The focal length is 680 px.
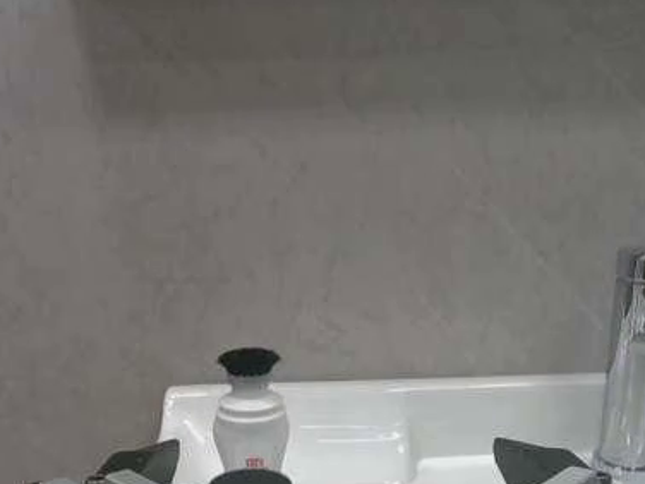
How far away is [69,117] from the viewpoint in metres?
0.57

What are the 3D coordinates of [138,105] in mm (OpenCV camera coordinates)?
(-157, -115, 577)

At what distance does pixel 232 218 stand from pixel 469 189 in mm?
210

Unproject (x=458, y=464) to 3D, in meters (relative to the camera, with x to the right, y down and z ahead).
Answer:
(0.120, 0.197, 0.583)

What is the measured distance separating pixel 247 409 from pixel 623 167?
43.6 cm

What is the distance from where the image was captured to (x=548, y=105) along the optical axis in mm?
604

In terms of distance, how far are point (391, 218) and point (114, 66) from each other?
0.27 m

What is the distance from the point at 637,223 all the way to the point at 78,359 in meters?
0.53

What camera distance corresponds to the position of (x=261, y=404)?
0.36 metres

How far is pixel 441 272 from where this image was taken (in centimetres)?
60.5

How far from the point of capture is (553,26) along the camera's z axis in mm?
601

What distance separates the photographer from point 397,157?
596 millimetres

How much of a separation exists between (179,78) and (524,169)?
0.31 m

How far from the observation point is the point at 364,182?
59.5cm

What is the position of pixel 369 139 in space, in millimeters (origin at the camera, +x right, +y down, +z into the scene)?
(40, -87, 593)

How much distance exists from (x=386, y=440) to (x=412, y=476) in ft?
0.12

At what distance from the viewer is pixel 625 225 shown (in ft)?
2.05

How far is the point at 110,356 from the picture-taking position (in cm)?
59.0
